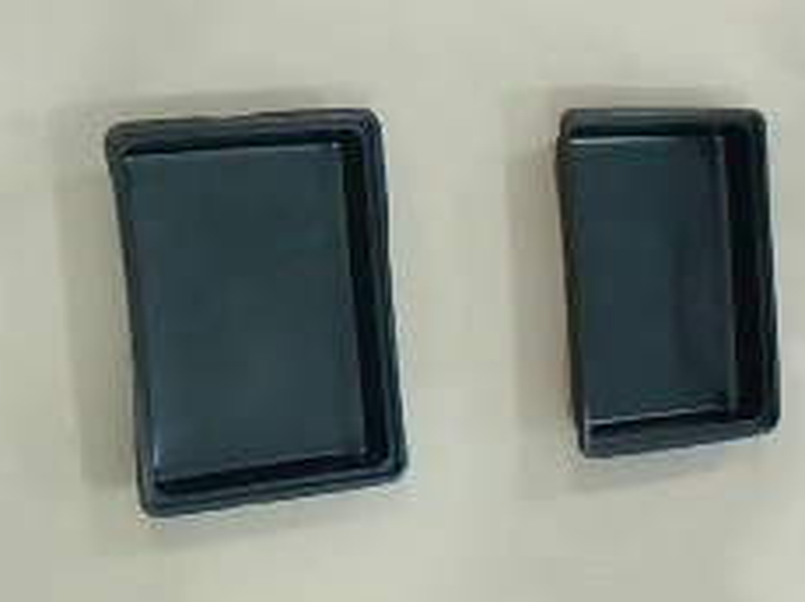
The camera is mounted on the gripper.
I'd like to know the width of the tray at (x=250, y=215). 13.2 centimeters
